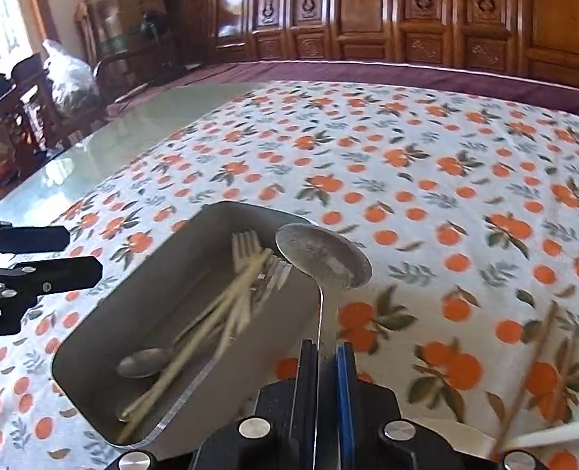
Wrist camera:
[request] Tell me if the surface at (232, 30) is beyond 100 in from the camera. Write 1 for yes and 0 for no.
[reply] 0
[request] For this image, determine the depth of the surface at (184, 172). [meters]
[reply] It's roughly 0.536 m from the lens.
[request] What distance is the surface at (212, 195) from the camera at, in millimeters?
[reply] I'd estimate 466 mm.
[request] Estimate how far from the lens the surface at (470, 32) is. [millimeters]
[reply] 1040 mm from the camera.
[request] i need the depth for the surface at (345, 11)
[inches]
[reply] Around 50.8 in.
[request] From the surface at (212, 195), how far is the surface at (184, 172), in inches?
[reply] 3.9 in
